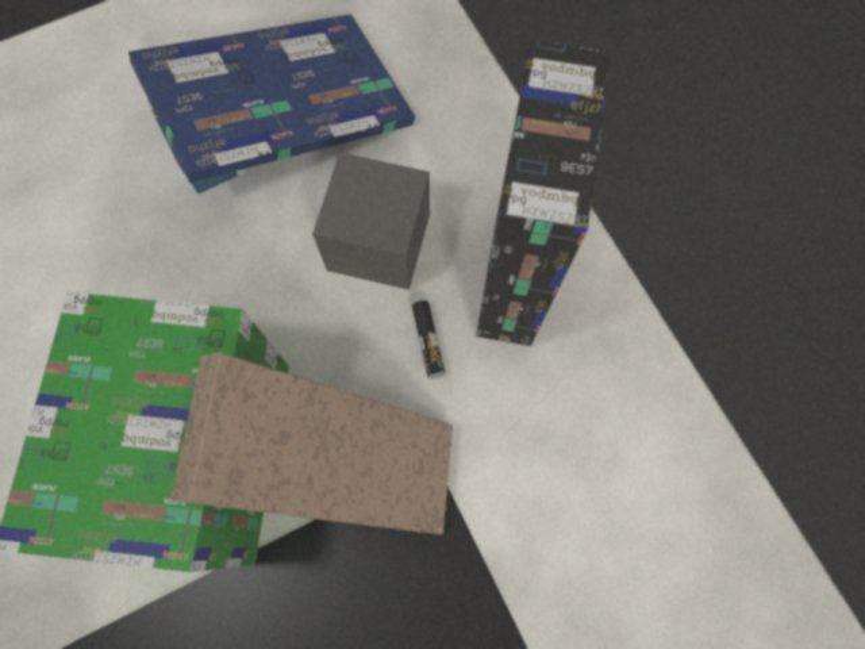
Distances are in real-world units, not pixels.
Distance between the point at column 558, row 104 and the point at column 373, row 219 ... 129 millimeters
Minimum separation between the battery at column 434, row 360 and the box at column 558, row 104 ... 22 millimeters
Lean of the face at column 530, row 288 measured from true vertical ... 0 degrees
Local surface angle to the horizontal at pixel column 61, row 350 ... 0 degrees
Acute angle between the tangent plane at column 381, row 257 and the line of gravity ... 0 degrees
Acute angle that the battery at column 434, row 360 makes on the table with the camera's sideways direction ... 78 degrees
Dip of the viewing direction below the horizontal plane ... 72 degrees
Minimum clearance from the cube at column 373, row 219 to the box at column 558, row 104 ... 40 millimeters
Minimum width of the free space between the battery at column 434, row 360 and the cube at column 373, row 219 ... 11 millimeters
